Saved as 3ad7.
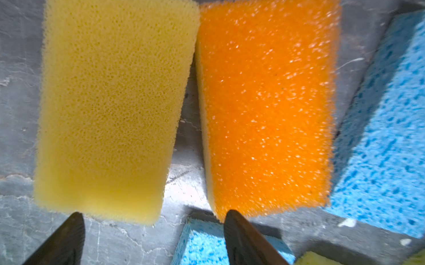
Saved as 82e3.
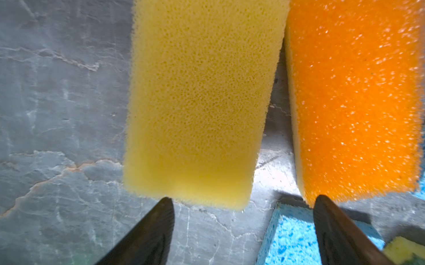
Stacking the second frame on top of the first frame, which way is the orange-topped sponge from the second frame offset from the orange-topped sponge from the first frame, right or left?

right

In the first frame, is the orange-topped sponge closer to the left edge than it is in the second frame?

yes

